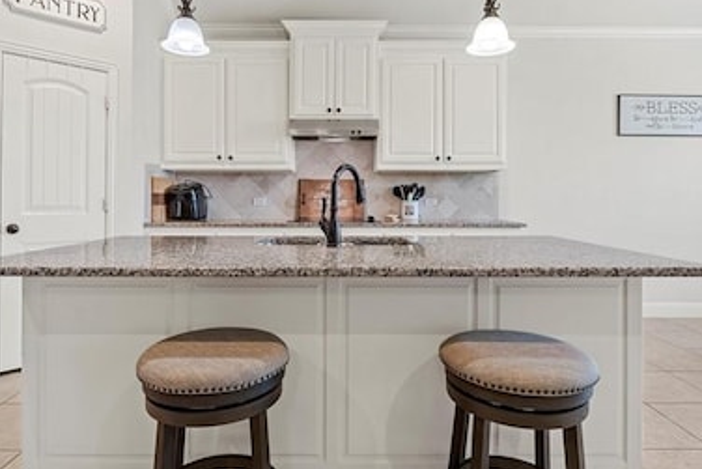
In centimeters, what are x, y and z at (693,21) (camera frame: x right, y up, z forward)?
(296, 185, 439)

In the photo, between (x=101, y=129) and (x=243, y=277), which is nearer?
(x=243, y=277)

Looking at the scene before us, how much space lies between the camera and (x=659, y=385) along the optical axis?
3.09 meters

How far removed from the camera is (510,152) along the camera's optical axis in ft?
15.2

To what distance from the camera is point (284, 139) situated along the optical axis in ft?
13.9

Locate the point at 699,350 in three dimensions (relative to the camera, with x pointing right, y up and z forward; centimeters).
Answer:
(246, -80, 377)

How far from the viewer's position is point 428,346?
190 centimetres

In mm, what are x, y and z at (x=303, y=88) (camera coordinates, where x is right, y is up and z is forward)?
(-385, 1181, 4087)

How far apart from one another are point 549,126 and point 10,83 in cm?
413

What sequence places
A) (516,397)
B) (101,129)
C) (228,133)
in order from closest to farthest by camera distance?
1. (516,397)
2. (101,129)
3. (228,133)

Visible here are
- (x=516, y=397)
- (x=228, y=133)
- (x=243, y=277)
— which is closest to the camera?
(x=516, y=397)

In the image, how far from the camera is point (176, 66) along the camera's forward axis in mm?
4145

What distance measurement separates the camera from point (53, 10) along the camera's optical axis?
309 cm

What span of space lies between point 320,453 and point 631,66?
4323 mm

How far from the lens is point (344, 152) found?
14.9ft

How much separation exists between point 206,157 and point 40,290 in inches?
98.7

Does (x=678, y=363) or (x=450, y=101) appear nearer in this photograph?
(x=678, y=363)

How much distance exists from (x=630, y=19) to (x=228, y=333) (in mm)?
4485

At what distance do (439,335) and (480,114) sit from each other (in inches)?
110

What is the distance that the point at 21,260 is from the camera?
1654 millimetres

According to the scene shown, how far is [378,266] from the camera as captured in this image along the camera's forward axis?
1607 millimetres

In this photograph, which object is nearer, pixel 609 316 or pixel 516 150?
pixel 609 316

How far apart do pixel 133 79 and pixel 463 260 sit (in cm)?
292
